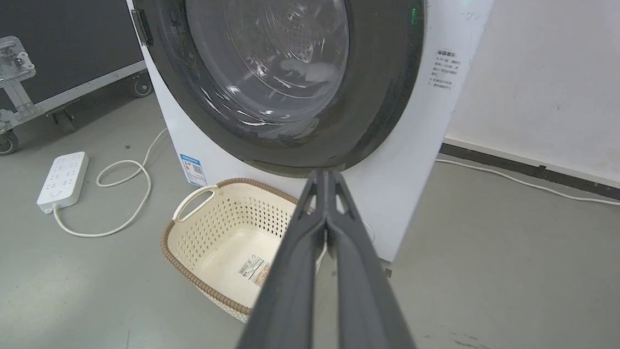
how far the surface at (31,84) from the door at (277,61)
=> 36.5 in
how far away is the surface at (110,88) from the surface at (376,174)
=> 57.2 in
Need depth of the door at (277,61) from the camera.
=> 18.2 in
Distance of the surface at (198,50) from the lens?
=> 19.4 in
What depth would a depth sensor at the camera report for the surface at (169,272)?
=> 24.6 in
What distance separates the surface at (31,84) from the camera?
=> 33.0 in
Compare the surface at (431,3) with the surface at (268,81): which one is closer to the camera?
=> The surface at (431,3)
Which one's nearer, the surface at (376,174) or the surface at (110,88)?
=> The surface at (376,174)
